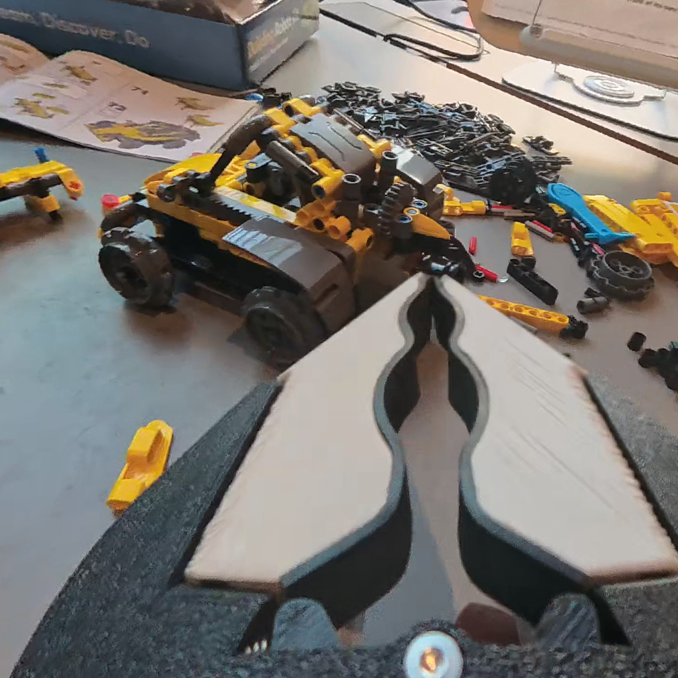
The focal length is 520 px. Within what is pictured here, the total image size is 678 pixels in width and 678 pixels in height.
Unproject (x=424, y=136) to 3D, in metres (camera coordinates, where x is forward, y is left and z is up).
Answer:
(0.432, -0.078, 0.172)

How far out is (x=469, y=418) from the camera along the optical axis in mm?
104

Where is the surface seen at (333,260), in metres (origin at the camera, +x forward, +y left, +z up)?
(0.216, -0.001, 0.032)

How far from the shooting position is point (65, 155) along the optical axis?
0.392 meters

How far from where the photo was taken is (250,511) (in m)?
0.075

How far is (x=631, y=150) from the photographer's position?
45.4 cm

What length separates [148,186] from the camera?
268mm

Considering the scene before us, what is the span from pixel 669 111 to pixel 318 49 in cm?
41.5

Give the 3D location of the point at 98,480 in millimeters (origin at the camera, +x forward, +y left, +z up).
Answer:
(210, 83, -52)

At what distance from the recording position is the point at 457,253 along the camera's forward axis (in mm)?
254

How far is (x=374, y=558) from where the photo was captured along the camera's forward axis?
0.070 metres

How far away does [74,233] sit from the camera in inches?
12.81

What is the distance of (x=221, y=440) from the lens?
88 millimetres
